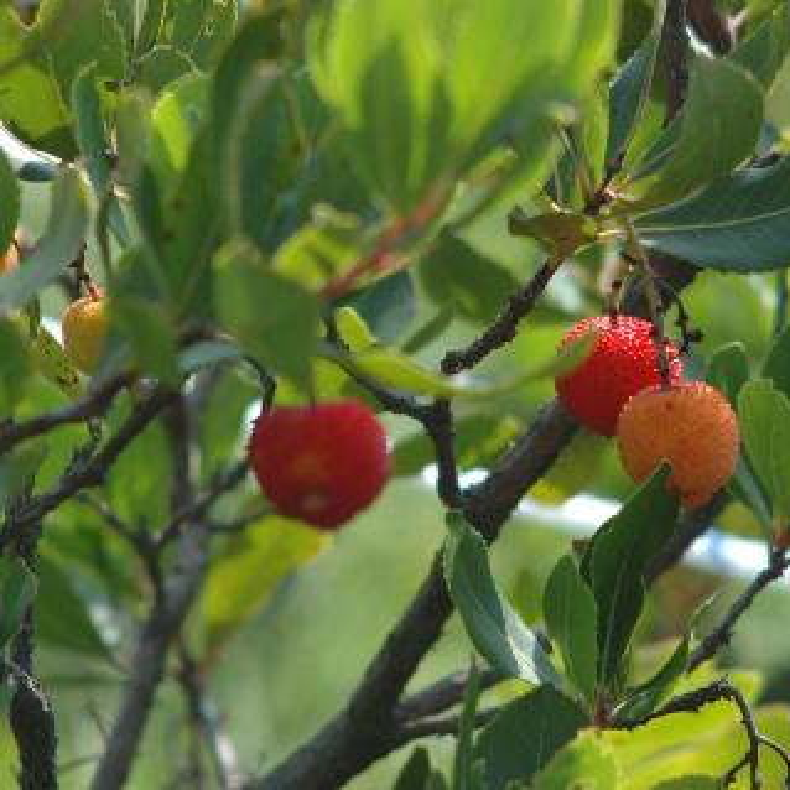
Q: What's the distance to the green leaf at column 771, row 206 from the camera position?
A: 0.542 meters.
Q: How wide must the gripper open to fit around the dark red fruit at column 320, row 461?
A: roughly 0.021 meters
